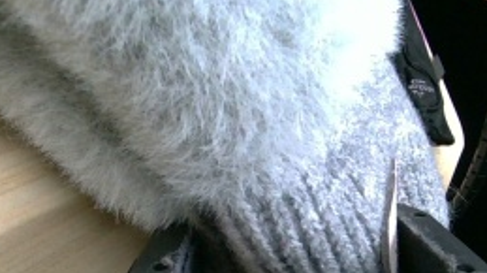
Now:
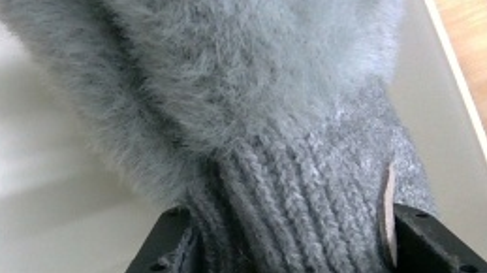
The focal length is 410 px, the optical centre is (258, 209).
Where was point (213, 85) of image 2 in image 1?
moved
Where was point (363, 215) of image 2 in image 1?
moved
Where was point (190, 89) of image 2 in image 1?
moved
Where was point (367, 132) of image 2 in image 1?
moved
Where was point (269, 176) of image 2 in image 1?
moved
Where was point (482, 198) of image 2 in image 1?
out of view
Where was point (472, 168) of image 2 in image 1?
out of view
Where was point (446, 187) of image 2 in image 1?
out of view
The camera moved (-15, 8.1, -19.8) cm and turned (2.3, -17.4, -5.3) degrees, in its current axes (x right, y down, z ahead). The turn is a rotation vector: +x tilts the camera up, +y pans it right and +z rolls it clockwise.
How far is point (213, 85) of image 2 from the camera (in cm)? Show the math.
In image 1: it moved, so can't triangulate
Estimated depth ~ 7.3 cm
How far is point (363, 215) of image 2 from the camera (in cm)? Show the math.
In image 1: it moved, so can't triangulate
Estimated depth ~ 8.2 cm
